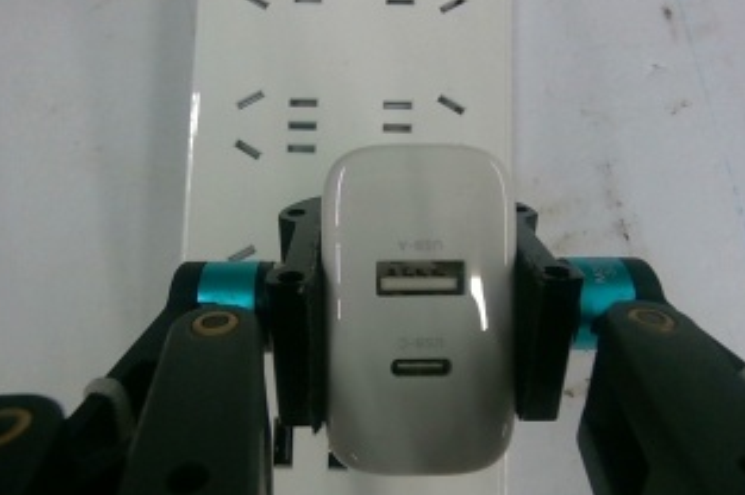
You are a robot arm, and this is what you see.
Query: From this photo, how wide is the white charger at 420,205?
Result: 3.2 centimeters
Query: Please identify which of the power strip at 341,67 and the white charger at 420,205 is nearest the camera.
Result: the white charger
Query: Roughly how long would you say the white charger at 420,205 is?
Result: 5.9 centimeters
